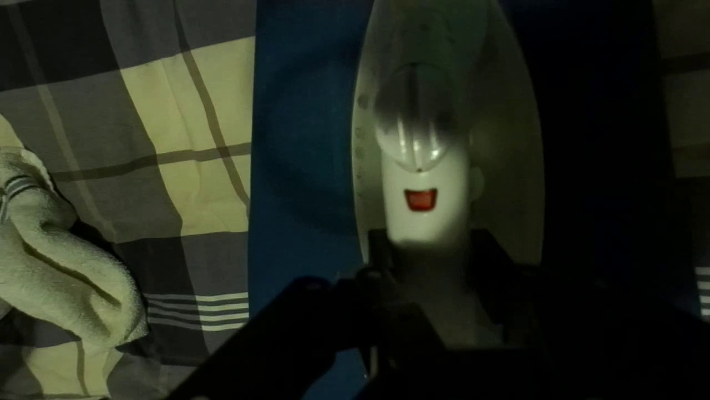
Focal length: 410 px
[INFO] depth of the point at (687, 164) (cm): 24
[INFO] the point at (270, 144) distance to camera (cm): 29
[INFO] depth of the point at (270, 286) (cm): 34
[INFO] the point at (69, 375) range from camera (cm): 50
